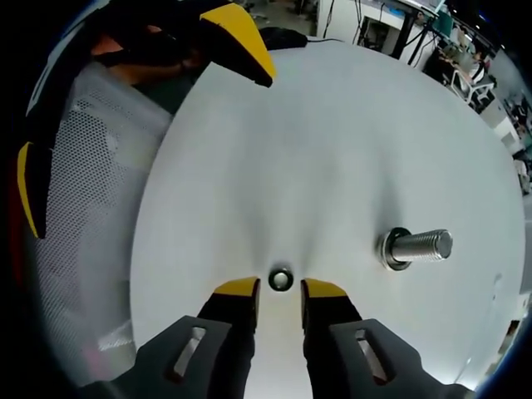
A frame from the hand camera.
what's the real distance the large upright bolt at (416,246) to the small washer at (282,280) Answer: 3.9 in
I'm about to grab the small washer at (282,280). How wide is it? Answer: 0.7 in
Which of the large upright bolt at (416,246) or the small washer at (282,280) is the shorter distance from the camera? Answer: the large upright bolt
